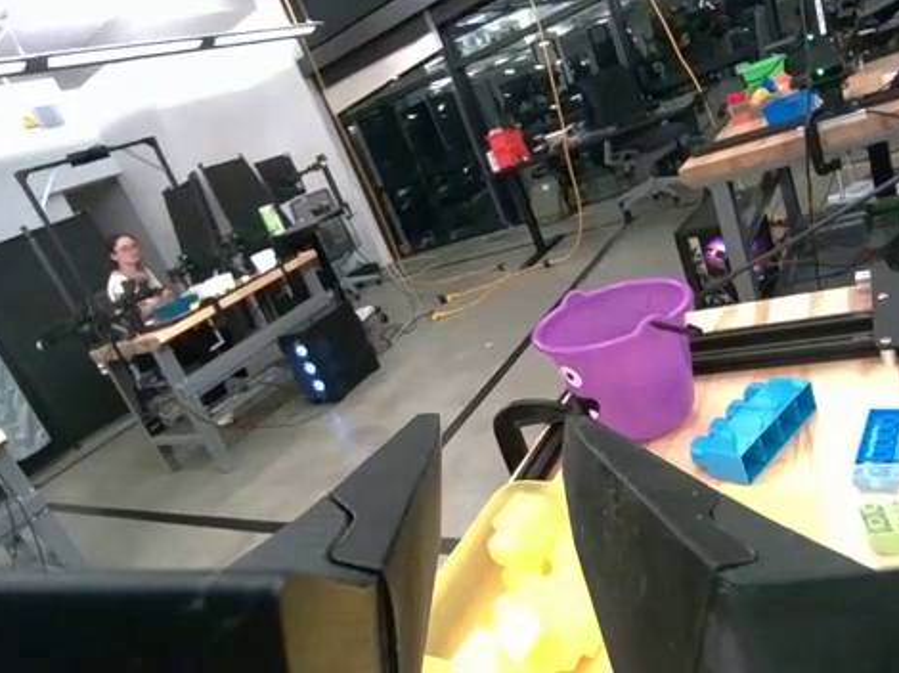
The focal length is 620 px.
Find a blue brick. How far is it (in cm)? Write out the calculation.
Position in the image: (746, 436)
Endpoints: (732, 403), (779, 450)
Size in the image = √((779 - 732)² + (450 - 403)²) = 66 px
Physical size ≈ 5.9 cm
Depth = focal length × physical size / size in the image = 620 × 5.9 / 66 = 55.4 cm
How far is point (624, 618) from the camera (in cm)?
7.9
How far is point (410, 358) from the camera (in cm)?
410.5
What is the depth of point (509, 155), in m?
4.702
